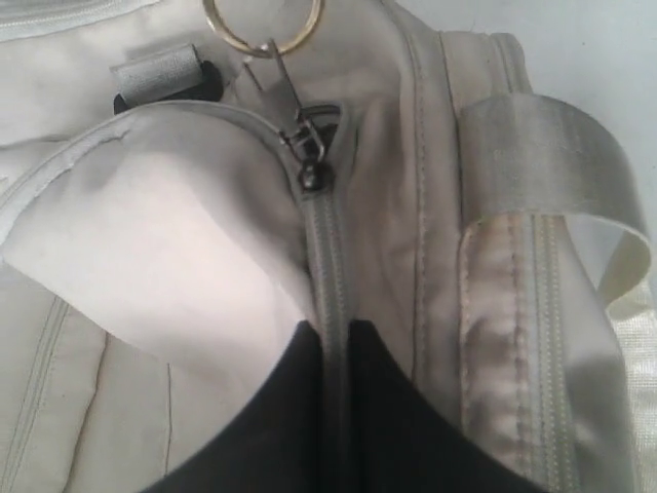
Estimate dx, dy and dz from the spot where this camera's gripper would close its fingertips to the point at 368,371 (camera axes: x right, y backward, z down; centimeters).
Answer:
(0.6, 2.8, -0.5)

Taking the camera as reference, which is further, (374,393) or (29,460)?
(29,460)

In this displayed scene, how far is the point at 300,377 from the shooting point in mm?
90

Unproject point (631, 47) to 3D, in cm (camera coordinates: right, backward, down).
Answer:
(15.9, -26.7, -9.2)

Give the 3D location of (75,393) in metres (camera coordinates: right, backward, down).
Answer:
(-0.150, -0.302, 0.101)

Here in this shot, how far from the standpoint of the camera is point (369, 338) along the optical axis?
0.344 feet

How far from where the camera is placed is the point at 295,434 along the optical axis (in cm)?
7.4

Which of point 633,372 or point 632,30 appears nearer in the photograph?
point 633,372

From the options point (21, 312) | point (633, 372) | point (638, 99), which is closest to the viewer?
point (633, 372)

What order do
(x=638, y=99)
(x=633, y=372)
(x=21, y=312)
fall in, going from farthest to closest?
(x=21, y=312)
(x=638, y=99)
(x=633, y=372)

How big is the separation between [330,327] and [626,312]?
0.16 meters

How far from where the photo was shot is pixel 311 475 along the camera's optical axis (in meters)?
0.06

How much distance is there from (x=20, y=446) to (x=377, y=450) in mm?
308

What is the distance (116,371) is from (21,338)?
0.07 metres

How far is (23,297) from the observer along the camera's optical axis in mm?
326

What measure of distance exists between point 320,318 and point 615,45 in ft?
0.82

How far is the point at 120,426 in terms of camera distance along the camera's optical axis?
0.29m

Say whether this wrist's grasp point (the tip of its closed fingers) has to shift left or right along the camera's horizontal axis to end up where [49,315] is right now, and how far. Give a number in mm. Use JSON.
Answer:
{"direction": "left", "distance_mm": 177}

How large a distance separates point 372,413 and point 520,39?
0.916 ft

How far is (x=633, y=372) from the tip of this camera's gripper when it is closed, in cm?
15.4

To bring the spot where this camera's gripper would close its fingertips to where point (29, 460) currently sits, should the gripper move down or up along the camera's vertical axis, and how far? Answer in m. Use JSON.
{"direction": "down", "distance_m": 0.104}

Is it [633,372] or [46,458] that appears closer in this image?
[633,372]

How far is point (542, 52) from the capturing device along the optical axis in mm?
289

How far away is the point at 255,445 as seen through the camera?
7.0 centimetres

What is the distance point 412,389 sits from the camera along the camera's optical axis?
0.282 feet

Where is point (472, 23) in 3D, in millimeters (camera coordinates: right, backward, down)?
(90, -319, -125)
